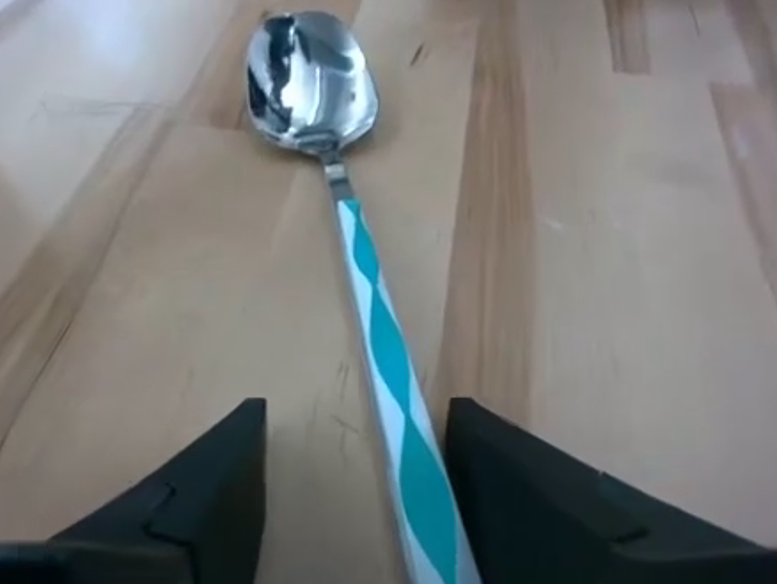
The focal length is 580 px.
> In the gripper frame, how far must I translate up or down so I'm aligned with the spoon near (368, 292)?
Up: 0.8 in
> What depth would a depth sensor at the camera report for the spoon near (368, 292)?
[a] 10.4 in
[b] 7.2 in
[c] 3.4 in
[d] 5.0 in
d
